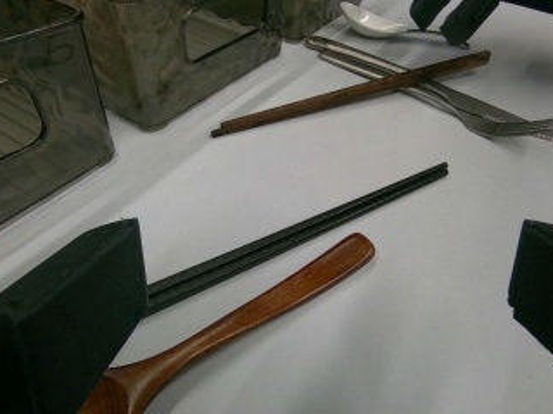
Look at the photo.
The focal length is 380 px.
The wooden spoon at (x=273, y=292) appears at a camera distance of 16 centimeters.
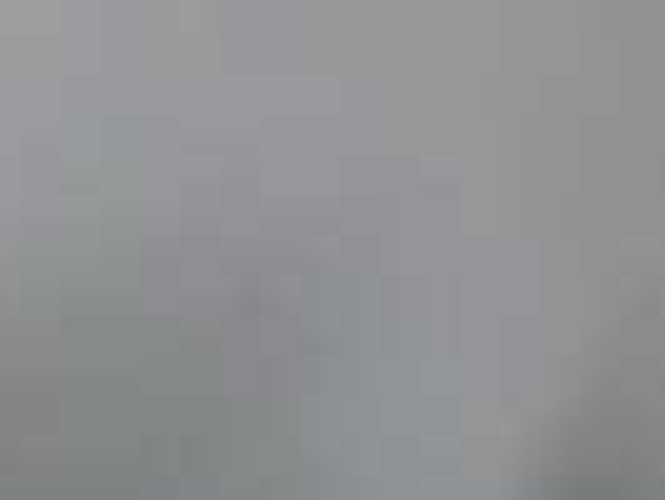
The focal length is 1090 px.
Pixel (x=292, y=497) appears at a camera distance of 15 centimeters.
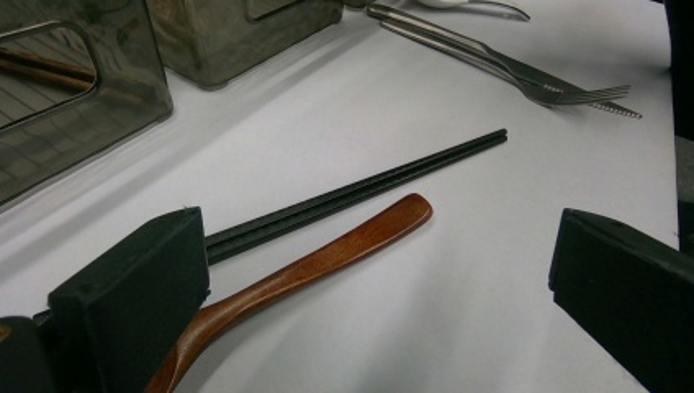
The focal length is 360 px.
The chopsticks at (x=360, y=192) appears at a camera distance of 18 centimeters.
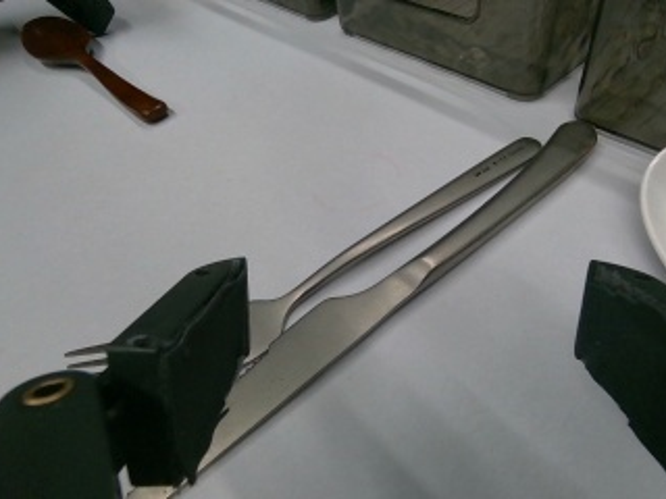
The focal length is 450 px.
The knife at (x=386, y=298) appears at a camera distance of 15 centimeters.
